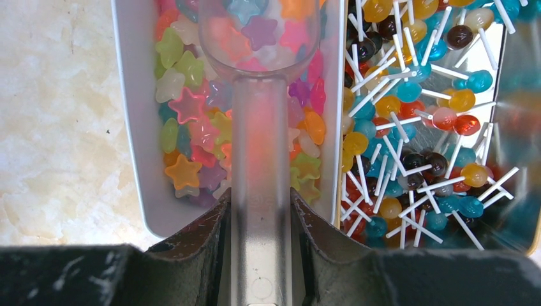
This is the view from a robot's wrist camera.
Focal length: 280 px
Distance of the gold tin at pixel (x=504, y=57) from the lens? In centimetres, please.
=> Its depth is about 16.9 cm.
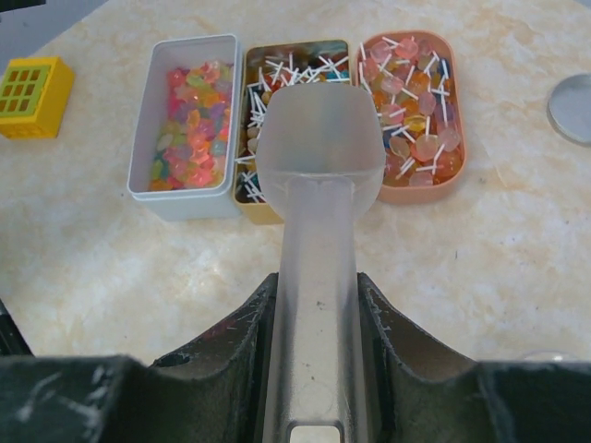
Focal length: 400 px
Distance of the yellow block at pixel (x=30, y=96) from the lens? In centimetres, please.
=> Its depth is about 49.5 cm.
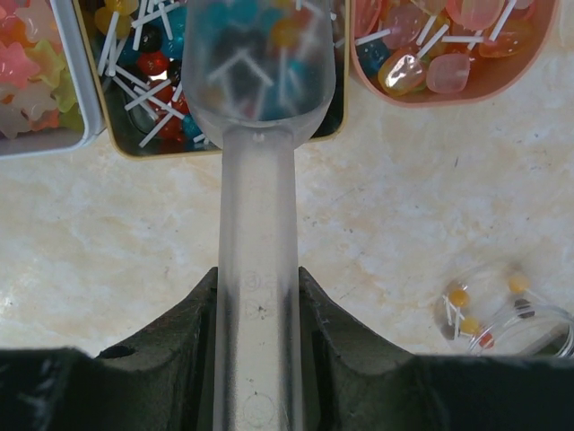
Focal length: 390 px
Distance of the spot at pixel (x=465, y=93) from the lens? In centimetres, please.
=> Its depth is about 20.9 cm.
